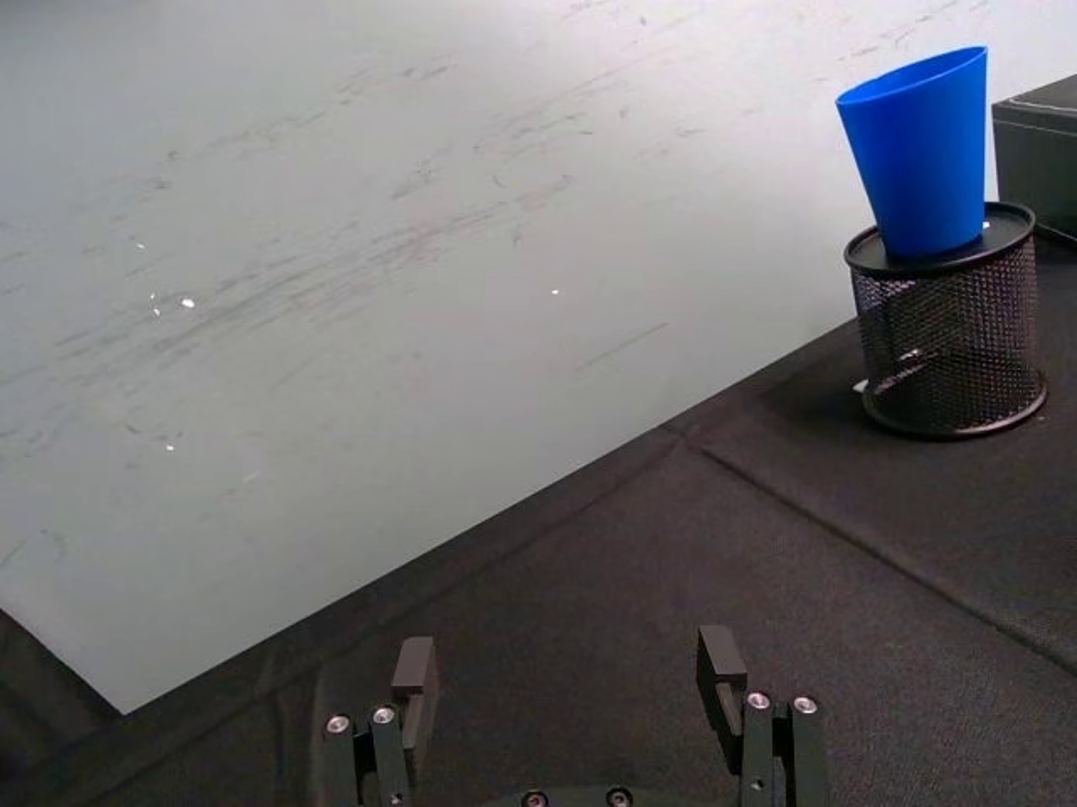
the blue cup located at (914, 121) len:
9 cm.
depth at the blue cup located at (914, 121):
29 cm.
